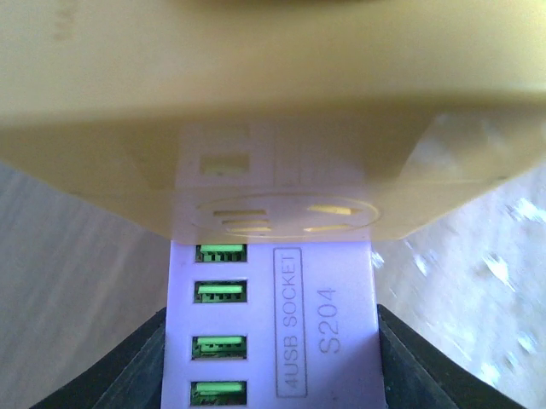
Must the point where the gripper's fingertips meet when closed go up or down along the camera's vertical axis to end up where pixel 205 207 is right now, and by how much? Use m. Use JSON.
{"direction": "up", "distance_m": 0.034}

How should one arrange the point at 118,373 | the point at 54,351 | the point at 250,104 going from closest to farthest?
1. the point at 250,104
2. the point at 118,373
3. the point at 54,351

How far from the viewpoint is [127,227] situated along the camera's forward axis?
0.394 feet

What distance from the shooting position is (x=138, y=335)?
0.076 metres

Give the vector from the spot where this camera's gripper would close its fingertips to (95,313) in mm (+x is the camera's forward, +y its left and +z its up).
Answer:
(19, 61, -2)

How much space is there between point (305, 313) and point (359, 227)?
0.024m

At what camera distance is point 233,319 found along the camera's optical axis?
7.9 centimetres

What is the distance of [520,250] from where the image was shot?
116mm

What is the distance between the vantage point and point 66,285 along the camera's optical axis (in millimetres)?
116

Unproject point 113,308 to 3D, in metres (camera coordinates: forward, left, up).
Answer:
(0.115, 0.054, -0.035)

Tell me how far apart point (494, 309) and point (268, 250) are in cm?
8.5

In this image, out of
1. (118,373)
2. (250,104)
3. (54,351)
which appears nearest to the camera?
(250,104)

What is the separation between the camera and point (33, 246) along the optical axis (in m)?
0.120

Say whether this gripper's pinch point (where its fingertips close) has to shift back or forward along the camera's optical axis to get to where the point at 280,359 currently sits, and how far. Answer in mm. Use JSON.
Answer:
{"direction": "back", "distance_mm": 19}

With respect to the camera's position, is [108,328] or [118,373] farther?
[108,328]

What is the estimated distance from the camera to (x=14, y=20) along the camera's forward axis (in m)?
0.035

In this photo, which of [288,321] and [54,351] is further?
[54,351]

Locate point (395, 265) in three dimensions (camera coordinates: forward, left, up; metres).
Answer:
(0.116, -0.043, -0.020)

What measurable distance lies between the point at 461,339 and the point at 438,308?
0.012 metres

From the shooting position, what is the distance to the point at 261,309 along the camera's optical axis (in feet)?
0.259

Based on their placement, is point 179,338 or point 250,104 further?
point 179,338

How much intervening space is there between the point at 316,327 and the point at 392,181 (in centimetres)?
4.4

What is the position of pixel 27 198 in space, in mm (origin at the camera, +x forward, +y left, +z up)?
(123, 91, 3)

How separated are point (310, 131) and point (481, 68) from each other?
0.65 inches

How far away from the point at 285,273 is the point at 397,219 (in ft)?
0.097

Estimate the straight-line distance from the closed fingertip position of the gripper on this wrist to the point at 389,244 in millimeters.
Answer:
51

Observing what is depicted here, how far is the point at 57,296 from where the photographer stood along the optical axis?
0.380 ft
